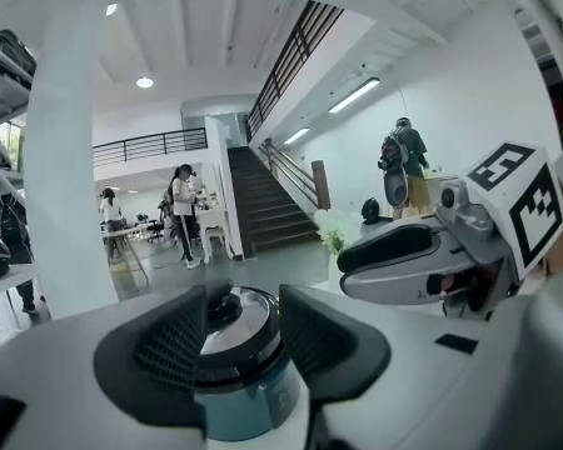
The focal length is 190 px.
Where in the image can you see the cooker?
(242,378)

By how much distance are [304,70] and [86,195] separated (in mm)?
3236

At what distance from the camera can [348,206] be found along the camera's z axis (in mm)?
4418

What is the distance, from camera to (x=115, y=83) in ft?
12.753

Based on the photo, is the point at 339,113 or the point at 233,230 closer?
the point at 233,230

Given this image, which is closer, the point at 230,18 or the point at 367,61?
the point at 367,61

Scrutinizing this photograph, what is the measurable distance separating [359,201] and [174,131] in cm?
611.9

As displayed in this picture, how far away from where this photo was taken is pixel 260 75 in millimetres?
6054

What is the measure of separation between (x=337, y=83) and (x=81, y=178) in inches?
139.19

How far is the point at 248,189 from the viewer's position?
4.234 metres

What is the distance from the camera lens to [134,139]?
467.2cm

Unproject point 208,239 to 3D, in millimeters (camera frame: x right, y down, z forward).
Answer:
(-1126, 248, 2813)

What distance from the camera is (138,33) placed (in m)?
2.558

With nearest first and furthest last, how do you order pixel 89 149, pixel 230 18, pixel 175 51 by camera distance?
pixel 89 149
pixel 230 18
pixel 175 51

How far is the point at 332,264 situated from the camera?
0.613 m

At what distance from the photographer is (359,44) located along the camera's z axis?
5.063 ft

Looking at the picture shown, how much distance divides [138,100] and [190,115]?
80.82 inches

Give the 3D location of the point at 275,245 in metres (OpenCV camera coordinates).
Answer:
(-0.086, 0.331, 3.065)
